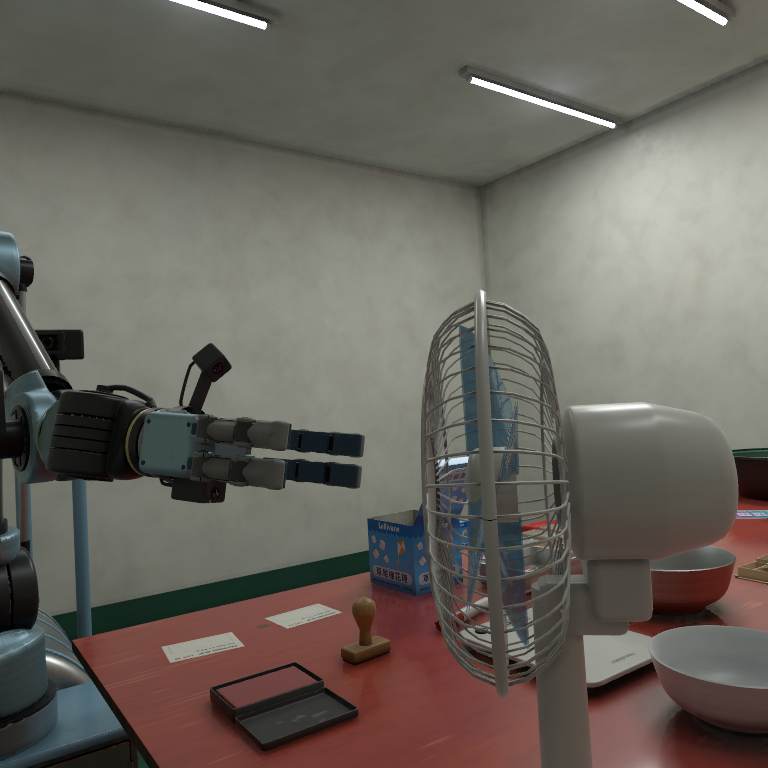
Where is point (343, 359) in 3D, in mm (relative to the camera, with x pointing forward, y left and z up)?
(4211, 261, 158)

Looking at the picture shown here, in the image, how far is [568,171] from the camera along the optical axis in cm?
431.2

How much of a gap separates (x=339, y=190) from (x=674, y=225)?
2.05 meters

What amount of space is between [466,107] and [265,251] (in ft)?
4.66

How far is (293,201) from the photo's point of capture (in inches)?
160.18

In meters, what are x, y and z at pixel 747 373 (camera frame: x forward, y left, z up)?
(3.407, -1.895, 0.055)

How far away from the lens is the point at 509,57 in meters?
3.13

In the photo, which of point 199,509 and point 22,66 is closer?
point 22,66

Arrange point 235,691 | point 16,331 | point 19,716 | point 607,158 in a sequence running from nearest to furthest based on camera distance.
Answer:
1. point 235,691
2. point 16,331
3. point 19,716
4. point 607,158

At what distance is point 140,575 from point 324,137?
269.9cm

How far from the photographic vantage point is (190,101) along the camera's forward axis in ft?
11.12

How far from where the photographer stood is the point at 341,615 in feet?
3.35

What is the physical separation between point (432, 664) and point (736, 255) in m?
3.34

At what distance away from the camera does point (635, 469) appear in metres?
0.39

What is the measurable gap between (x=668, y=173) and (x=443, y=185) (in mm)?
1609

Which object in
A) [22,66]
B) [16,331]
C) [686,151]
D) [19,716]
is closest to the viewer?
[16,331]

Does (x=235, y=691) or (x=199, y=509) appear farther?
(x=199, y=509)

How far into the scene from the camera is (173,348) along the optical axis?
3.59m

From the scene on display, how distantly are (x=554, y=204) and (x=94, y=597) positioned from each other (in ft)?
11.96

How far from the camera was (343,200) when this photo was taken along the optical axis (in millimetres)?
4281

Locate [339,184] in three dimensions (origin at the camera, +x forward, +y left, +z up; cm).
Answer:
(427.1, 29.1, 130.4)

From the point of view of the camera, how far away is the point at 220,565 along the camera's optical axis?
3.67m

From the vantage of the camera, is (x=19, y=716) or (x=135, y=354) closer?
(x=19, y=716)
